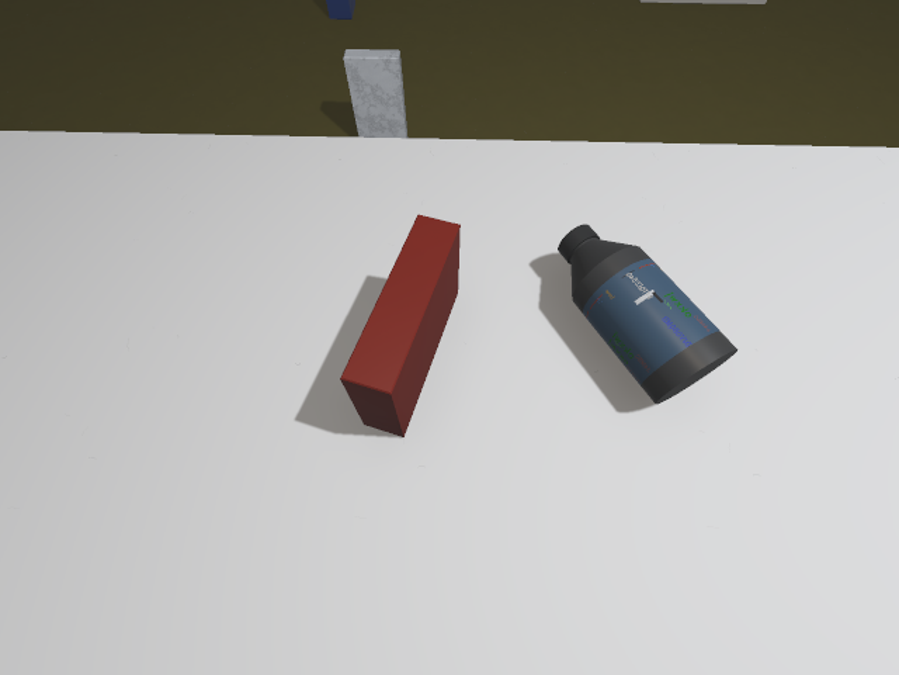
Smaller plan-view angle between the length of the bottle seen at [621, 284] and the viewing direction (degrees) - 29°
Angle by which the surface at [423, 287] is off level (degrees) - 1°
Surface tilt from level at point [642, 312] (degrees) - 33°
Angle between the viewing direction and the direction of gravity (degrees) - 29°
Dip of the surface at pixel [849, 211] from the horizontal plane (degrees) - 0°
